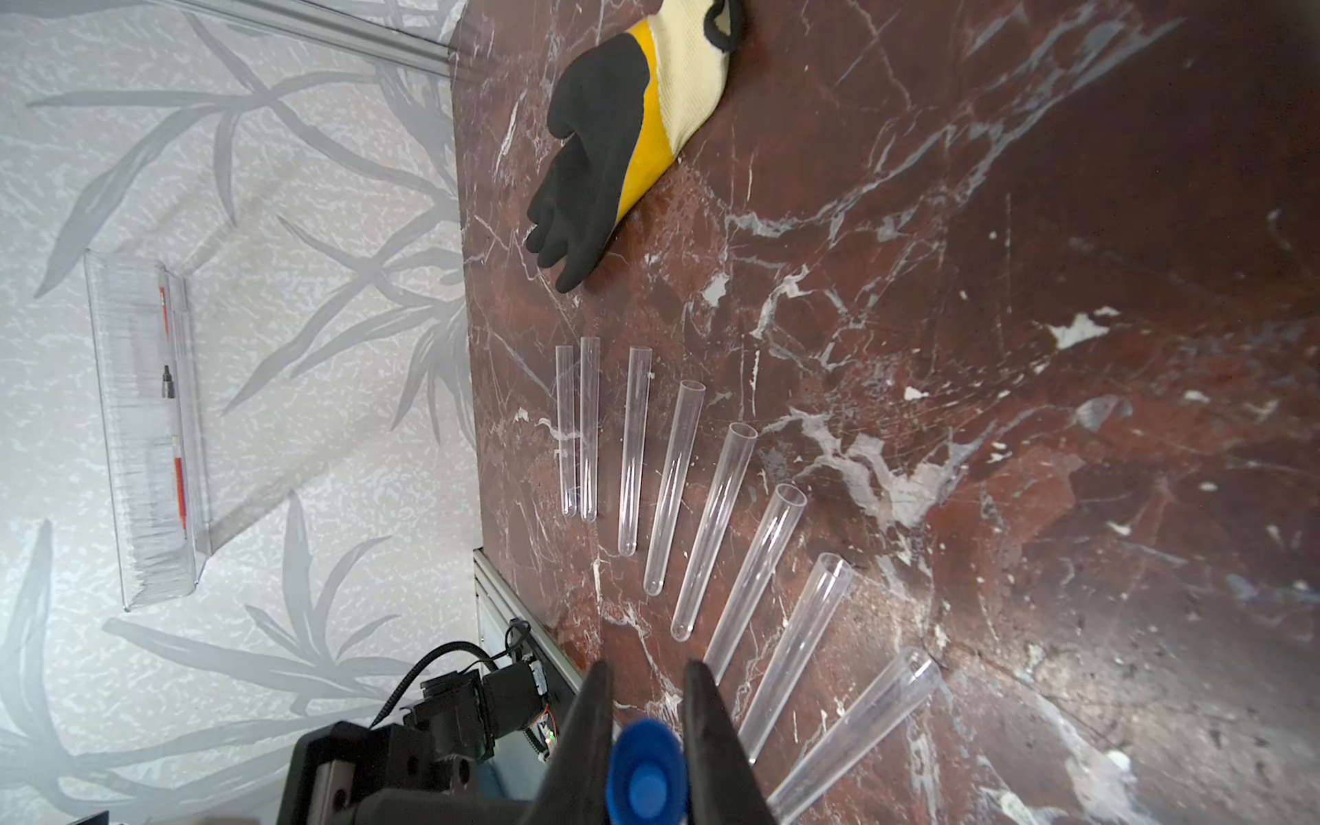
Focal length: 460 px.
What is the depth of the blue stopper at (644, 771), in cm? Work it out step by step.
Physical size ≈ 1.1 cm
Opposite edges: (608, 771), (685, 771)
Size in pixels = 685 − 608 = 77 px
Depth = focal length × physical size ÷ size in pixels = 460 × 1.1 ÷ 77 = 6.6 cm
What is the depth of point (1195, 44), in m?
0.115
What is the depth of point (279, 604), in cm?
66.3
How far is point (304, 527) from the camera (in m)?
0.670
